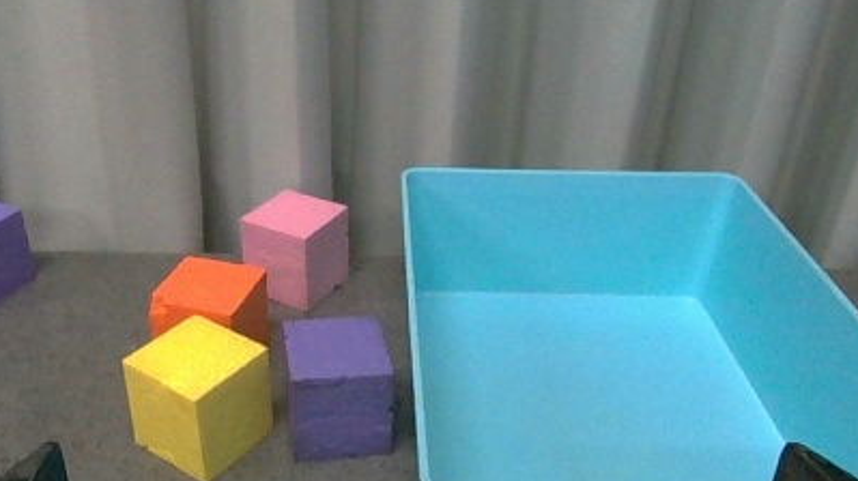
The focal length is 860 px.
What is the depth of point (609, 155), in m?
0.691
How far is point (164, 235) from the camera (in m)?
0.725
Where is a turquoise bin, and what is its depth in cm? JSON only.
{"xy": [628, 333], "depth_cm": 61.2}
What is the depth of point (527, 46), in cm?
69.1
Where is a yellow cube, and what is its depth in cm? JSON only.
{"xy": [198, 394], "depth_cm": 45.9}
